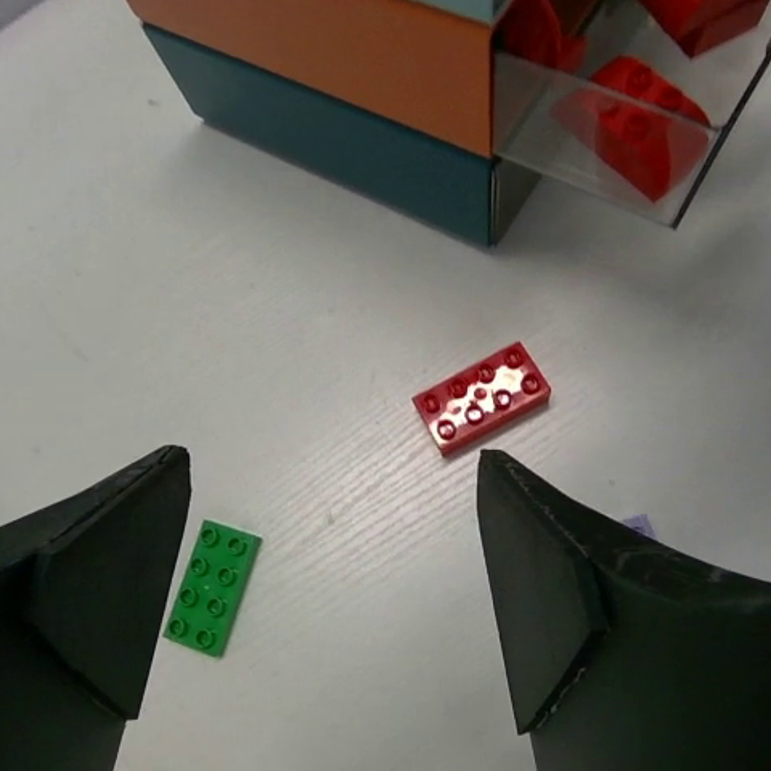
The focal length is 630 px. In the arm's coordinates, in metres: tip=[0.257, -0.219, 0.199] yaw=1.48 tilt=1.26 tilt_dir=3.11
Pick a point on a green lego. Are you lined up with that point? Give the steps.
Green lego: at (201, 619)
Spot straight below the gripper: (408, 554)
Error right in the picture ≈ -0.107 m
Error up in the picture ≈ -0.033 m
Picture right, in the arm's axes = (cos(yaw), sin(yaw)) = (cos(1.48), sin(1.48)) = (0.091, 0.996)
Picture up, in the arm's axes = (-sin(yaw), cos(yaw)) = (-0.996, 0.091)
Move = error right × picture right + error up × picture up = -0.107 × (0.091, 0.996) + (-0.033) × (-0.996, 0.091) = (0.023, -0.110) m
New position = tip + move = (0.257, -0.219) + (0.023, -0.110) = (0.280, -0.329) m
Length of the move = √(0.023² + (-0.110)²) = 0.112 m
Lined up (within 0.02 m)? 0.112 ≥ 0.02, so no
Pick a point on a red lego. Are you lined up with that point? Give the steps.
Red lego: at (495, 392)
Spot straight below the gripper: (408, 554)
Error right in the picture ≈ 0.048 m
Error up in the picture ≈ 0.076 m
Picture right, in the arm's axes = (cos(yaw), sin(yaw)) = (cos(1.48), sin(1.48)) = (0.091, 0.996)
Picture up, in the arm's axes = (-sin(yaw), cos(yaw)) = (-0.996, 0.091)
Move = error right × picture right + error up × picture up = 0.048 × (0.091, 0.996) + 0.076 × (-0.996, 0.091) = (-0.071, 0.055) m
New position = tip + move = (0.257, -0.219) + (-0.071, 0.055) = (0.186, -0.164) m
Length of the move = √((-0.071)² + 0.055²) = 0.090 m
Lined up (within 0.02 m)? 0.090 ≥ 0.02, so no
